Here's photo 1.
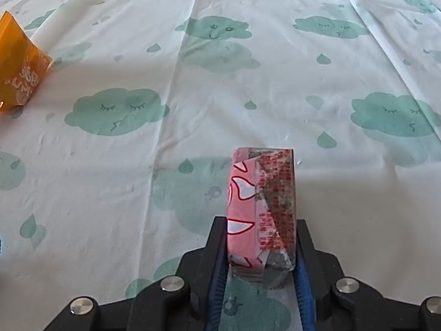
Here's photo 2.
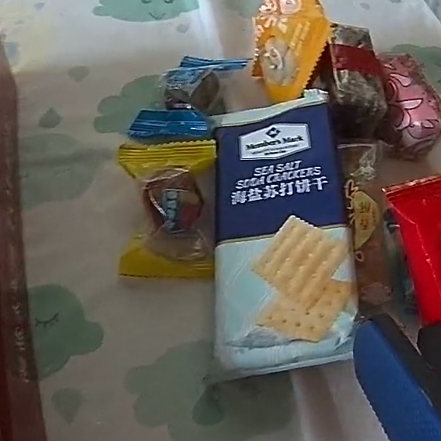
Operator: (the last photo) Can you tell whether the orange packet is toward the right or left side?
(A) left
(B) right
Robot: B
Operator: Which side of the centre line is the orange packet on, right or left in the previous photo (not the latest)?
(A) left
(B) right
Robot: A
